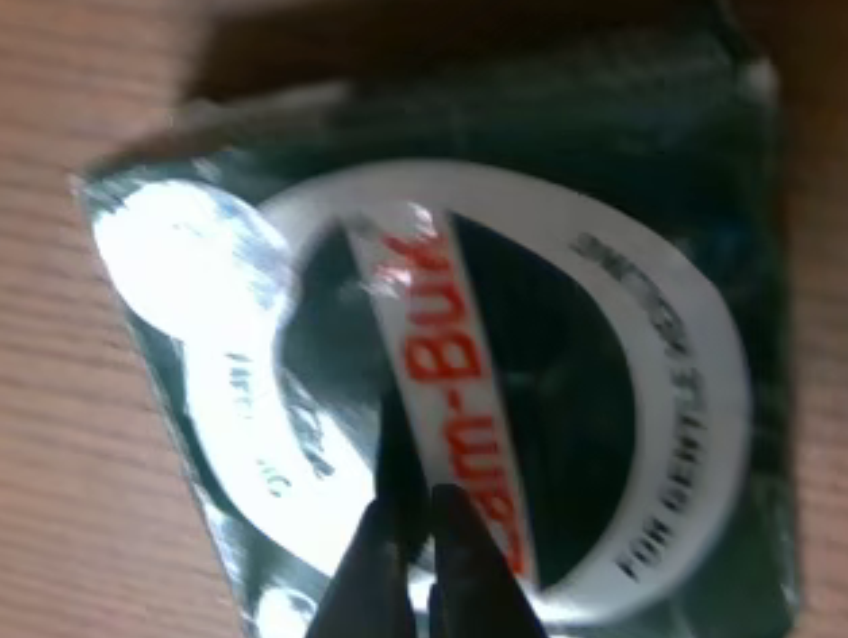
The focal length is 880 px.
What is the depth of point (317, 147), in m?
0.075
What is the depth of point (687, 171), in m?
0.071
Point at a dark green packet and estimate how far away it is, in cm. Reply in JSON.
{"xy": [463, 250], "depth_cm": 7.6}
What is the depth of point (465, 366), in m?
0.082
